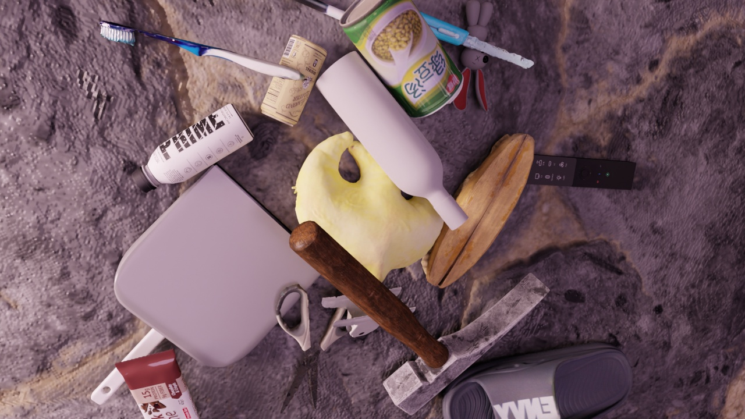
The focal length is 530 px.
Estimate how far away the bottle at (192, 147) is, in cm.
50.9
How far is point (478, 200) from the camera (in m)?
0.576
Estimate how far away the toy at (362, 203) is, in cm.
55.5
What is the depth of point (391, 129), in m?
0.500
